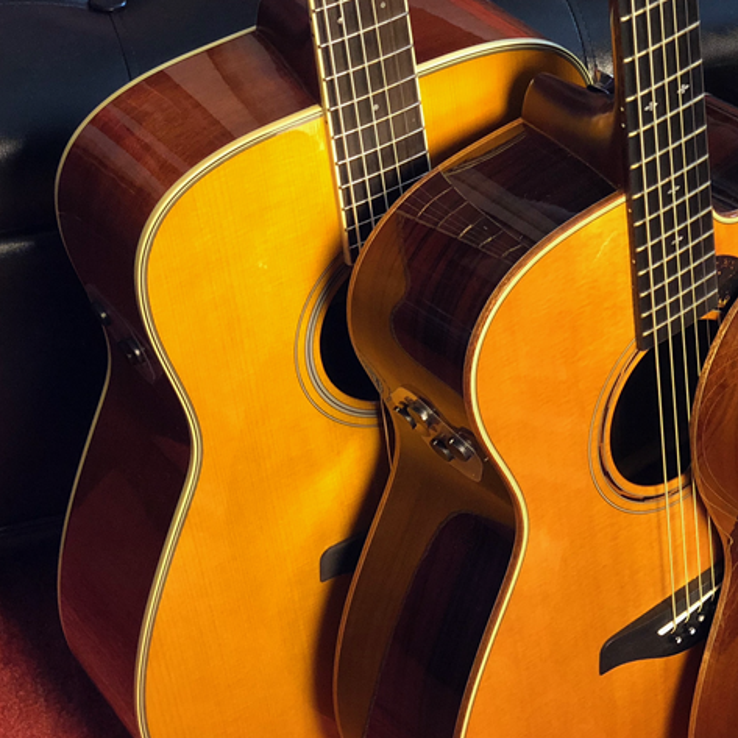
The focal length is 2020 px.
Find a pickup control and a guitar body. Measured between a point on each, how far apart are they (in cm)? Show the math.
Pickup control: at (439, 432), depth ~ 141.0 cm
Guitar body: at (535, 507), depth ~ 140.5 cm
Difference across the image ~ 8.6 cm
Depth difference = 141.0 - 140.5 = 0.5 cm
Distance = sqrt(difference across the image**2 + depth difference**2) = sqrt(8.6**2 + 0.5**2) = 8.6 cm
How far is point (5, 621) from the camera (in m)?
1.80
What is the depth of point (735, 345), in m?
1.42
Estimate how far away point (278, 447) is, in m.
1.49
